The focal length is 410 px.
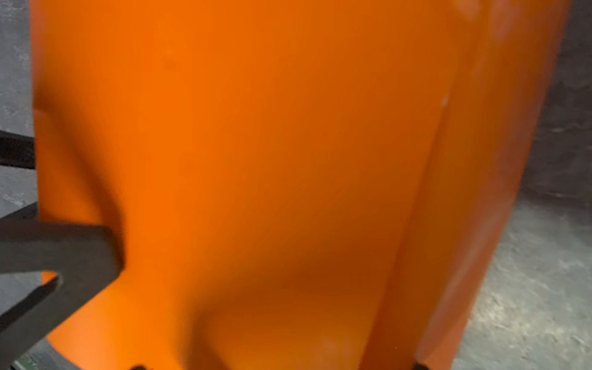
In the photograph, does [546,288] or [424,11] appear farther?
[546,288]

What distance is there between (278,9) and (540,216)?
0.107 metres

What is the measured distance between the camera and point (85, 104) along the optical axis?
10.6 centimetres

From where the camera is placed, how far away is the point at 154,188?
10.1 centimetres

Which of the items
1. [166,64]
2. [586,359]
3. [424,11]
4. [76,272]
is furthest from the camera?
[586,359]

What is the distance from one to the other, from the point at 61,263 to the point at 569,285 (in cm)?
14.7

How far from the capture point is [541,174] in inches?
5.08

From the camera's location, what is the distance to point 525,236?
0.136 m

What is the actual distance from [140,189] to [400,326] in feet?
0.222

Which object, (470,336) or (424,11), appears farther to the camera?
(470,336)

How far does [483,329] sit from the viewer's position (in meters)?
0.150

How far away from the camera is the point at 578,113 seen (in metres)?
0.120

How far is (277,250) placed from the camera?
8.6 cm

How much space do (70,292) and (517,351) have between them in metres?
0.141

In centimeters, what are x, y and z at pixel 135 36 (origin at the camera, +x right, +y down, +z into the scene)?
(-3.5, -3.1, 8.8)

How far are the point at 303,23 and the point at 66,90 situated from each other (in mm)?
77

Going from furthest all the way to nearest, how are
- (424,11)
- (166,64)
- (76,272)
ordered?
(76,272)
(166,64)
(424,11)

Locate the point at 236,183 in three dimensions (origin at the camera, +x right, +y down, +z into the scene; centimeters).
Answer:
(-1.3, -0.1, 8.6)

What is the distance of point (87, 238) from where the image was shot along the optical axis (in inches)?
4.25

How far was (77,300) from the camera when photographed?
4.49 inches

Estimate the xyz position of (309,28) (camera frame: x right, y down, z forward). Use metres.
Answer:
(0.002, -0.024, 0.067)

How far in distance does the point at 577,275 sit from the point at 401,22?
0.358 ft

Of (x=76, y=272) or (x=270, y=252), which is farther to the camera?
(x=76, y=272)
